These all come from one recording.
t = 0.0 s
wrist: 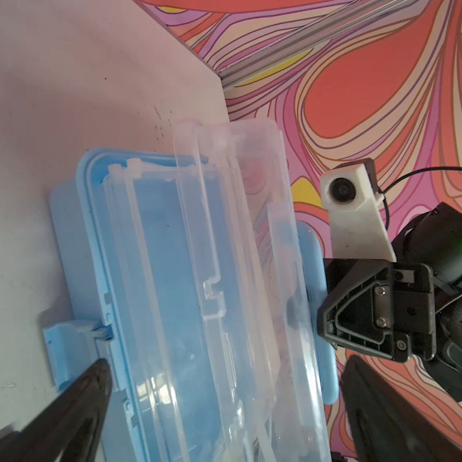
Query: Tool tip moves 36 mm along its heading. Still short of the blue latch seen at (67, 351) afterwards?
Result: yes
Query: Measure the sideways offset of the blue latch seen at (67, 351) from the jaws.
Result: left by 110 mm
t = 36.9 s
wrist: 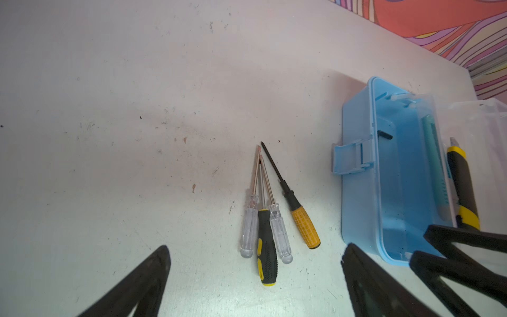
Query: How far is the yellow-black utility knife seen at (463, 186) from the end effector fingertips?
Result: about 356 mm
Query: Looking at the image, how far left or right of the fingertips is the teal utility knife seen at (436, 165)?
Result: right by 275 mm
